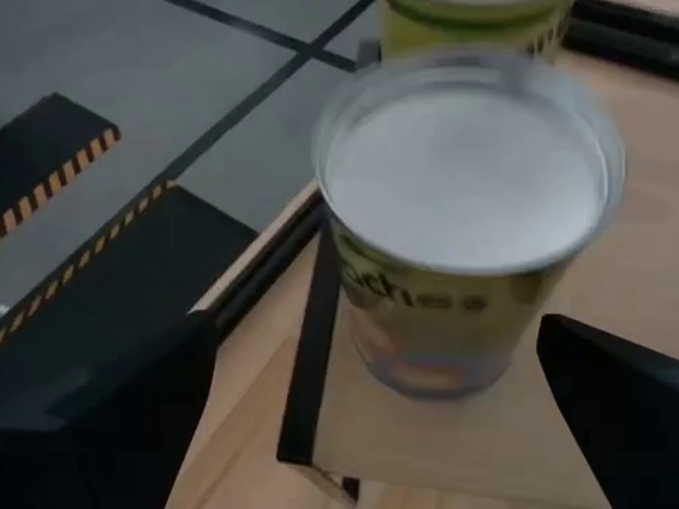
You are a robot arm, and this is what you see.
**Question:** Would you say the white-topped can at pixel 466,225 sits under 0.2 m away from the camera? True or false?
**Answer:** true

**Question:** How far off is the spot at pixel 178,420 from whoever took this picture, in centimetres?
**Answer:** 8.6

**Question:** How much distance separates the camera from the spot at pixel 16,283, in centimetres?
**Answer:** 149.6

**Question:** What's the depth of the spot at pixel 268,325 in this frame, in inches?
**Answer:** 14.0

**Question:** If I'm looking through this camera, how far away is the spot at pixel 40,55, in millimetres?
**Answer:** 2227

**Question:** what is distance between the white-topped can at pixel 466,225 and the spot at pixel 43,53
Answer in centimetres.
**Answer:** 277.2

